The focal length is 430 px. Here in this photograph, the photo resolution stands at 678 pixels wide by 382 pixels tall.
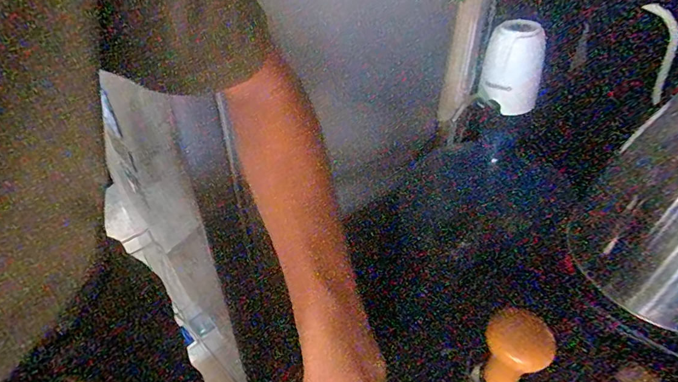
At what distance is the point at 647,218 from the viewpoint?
15.69 inches

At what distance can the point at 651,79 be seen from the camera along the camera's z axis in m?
0.369

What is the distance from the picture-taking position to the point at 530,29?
1.566 ft

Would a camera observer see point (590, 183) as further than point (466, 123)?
No

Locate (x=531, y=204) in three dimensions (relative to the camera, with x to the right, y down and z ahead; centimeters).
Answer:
(23.1, 1.5, 49.8)

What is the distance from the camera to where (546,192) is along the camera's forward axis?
1.582 ft

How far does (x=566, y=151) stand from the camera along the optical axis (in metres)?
0.469

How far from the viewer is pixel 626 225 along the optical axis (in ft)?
1.365

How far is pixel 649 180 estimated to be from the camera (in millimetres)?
392

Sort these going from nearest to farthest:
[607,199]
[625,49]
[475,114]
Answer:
[625,49]
[607,199]
[475,114]

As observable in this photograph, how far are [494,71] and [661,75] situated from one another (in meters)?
0.179

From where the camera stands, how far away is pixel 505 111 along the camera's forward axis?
528mm

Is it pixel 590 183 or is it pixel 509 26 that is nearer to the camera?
pixel 590 183

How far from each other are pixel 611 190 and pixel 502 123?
0.478 ft

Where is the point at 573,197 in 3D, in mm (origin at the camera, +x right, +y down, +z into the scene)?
(260, 6, 462)

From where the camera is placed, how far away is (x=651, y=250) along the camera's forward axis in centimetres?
40.0

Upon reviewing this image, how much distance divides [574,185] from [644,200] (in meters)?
0.068

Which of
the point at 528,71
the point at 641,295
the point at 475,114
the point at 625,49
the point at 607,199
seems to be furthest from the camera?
the point at 475,114

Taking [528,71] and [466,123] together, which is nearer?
[528,71]

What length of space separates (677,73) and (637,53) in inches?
1.71

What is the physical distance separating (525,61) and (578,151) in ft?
0.377

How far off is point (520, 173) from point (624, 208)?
0.113m

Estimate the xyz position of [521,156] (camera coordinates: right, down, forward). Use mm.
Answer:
(225, -42, 506)
